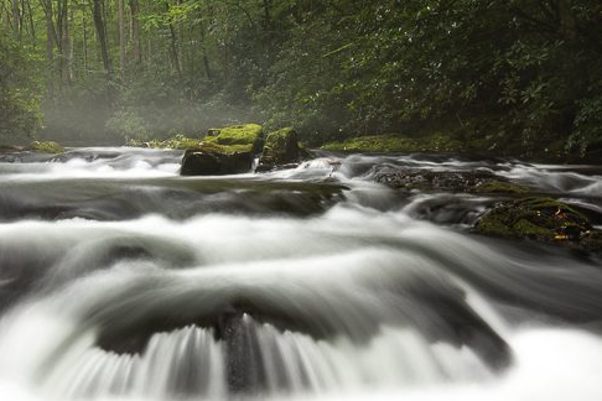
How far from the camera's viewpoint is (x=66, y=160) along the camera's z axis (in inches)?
464

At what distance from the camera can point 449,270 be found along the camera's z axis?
4585 mm

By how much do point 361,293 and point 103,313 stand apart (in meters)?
1.80

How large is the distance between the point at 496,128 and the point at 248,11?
11.8m

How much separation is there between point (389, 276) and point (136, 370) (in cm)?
211

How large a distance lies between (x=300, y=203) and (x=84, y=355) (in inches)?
143

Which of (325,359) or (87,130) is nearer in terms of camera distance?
(325,359)

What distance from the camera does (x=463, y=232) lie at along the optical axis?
18.1 ft

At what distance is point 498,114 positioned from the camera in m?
12.3

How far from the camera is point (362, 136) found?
46.4ft

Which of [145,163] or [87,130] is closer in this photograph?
[145,163]

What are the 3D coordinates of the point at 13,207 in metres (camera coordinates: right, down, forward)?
(-3.44, 0.09, 5.86)

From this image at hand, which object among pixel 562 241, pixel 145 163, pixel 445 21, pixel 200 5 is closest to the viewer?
pixel 562 241

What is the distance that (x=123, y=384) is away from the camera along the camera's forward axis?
2.79 meters

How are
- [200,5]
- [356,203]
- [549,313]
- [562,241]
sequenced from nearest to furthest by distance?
[549,313] → [562,241] → [356,203] → [200,5]

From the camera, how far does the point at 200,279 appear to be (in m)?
3.91

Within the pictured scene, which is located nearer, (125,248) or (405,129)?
(125,248)

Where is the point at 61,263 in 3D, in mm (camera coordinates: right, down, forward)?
(-1969, 514, 4112)

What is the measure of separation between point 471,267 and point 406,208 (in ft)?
5.78

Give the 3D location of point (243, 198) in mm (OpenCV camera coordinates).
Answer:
(-737, -34, 6463)

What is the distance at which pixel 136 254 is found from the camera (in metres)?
4.35

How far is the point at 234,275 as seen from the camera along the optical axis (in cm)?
399

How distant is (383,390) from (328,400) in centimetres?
35
